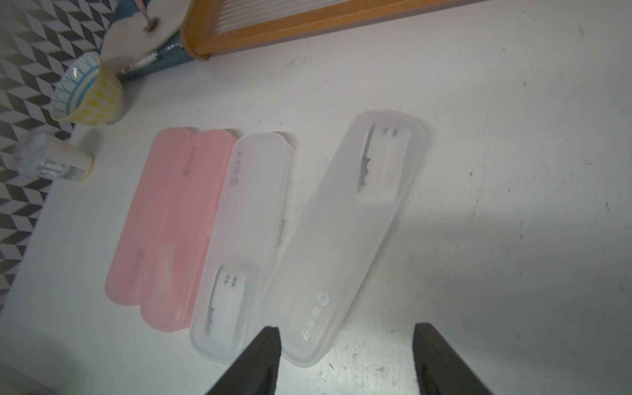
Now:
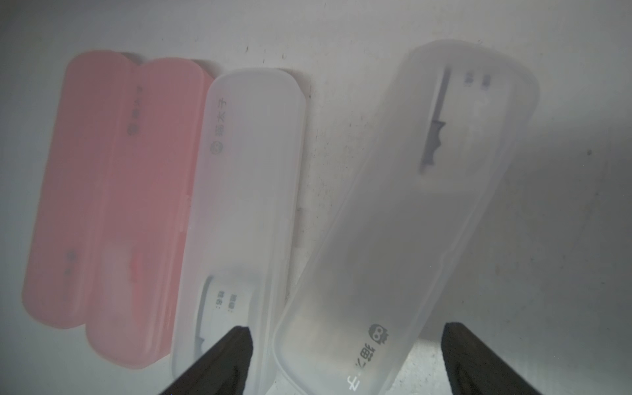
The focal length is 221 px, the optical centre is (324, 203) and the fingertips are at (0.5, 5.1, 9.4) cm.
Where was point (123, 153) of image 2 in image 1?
[179, 187]
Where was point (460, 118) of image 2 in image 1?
[379, 155]
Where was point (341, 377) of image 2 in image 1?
[298, 330]
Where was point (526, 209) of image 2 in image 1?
[427, 214]
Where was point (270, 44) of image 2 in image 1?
[273, 117]
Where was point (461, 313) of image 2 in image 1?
[388, 289]
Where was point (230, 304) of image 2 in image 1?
[232, 283]
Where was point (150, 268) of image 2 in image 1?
[186, 260]
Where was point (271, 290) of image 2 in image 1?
[260, 273]
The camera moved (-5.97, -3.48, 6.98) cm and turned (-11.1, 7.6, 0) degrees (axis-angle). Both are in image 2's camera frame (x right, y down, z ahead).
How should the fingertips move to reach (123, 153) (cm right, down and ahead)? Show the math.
In image 1: (179, 187)
Lens distortion: small, but non-square pixels can throw off triangulation
Depth ≈ 19.2 cm
Right of the camera ≈ -17.5 cm
Down from the camera ≈ -4.0 cm
From the fingertips = (right, down, depth) - fingertips = (-17.5, -4.0, 19.2) - (0.5, 5.1, 9.4) = (-18.0, -9.1, 9.8) cm
Between the fingers? no
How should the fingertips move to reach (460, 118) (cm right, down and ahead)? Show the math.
In image 1: (379, 155)
Lens distortion: small
Corrected for the turn = (379, 155) rotated by (11.1, -7.6, 0) degrees = (351, 109)
Shift in x = 351 - 460 = -109 px
Pixels from centre = 351 - 324 = 27 px
Depth = (focal length * move right - pixels from centre * move ahead) / shift = (221 * (-5.97) - 27 * 6.98) / (-109) = (-1319.37 - 188.46) / (-109) = -1507.83 / (-109) = 13.8 cm
Right of the camera ≈ 8.5 cm
Down from the camera ≈ -5.0 cm
From the fingertips = (right, down, depth) - fingertips = (8.5, -5.0, 13.8) - (0.5, 5.1, 9.4) = (8.0, -10.1, 4.4) cm
Between the fingers? no
